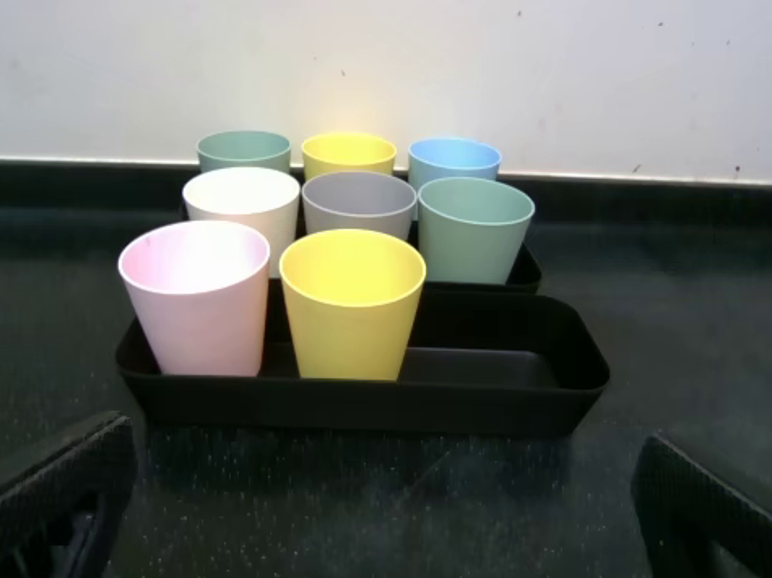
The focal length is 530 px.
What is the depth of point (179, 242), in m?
0.296
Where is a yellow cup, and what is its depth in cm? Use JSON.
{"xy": [353, 270], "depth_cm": 30.3}
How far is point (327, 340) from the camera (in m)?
0.254
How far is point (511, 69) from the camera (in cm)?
44.6
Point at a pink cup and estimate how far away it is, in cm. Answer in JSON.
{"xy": [194, 265], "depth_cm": 30.2}
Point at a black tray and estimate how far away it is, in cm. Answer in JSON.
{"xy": [504, 370], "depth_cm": 34.0}
